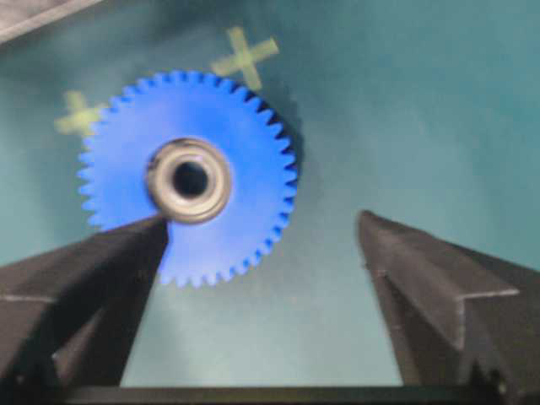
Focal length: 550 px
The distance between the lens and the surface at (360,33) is 21.1 cm.
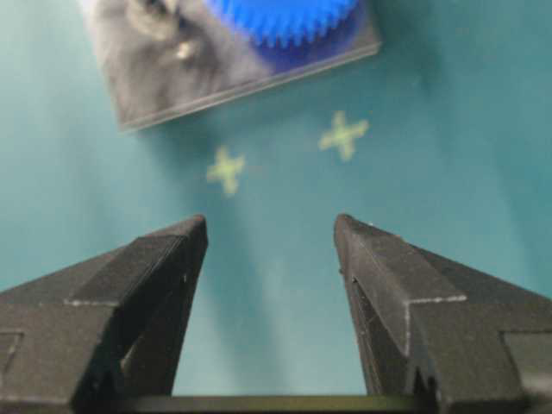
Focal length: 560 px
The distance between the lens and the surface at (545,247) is 30.9 cm.
